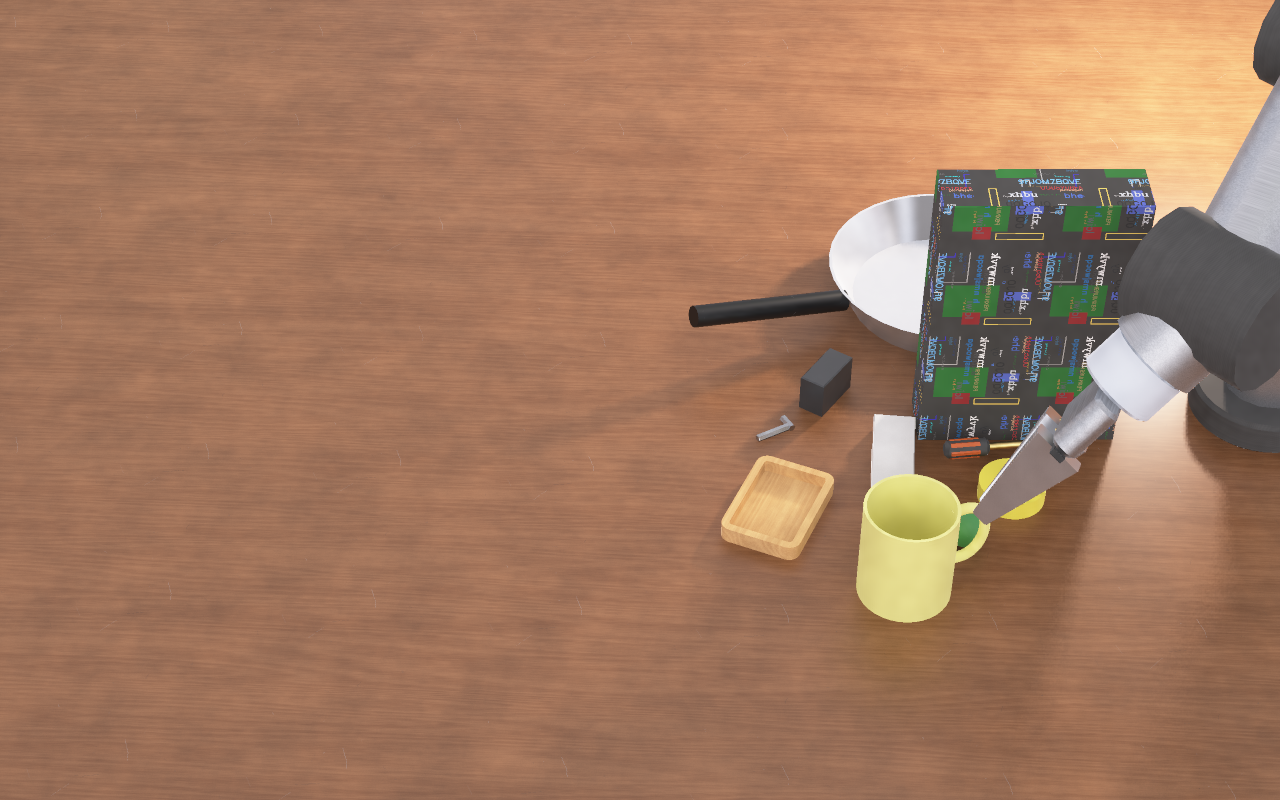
What's the 3D distance the block at (x=892, y=446) to the box at (x=1020, y=293)?

about 20 centimetres

What's the 3D distance the tray at (x=777, y=507) to the spot at pixel (x=894, y=423)?

about 15 centimetres

Can you tell how far the block at (x=892, y=446) is from the camera?

about 224 centimetres

Is the spot at pixel (x=1229, y=153) at a shallower depth than the tray at (x=777, y=507)?

no

Answer this for the image: the hex key at (x=776, y=430) closer to the camera than the spot at pixel (x=26, y=88)?

yes

Distance of the box at (x=1020, y=293) from the lens?

about 216 centimetres

Answer this for the image: the spot at pixel (x=900, y=494) closer to the camera than the spot at pixel (x=909, y=198)?

yes

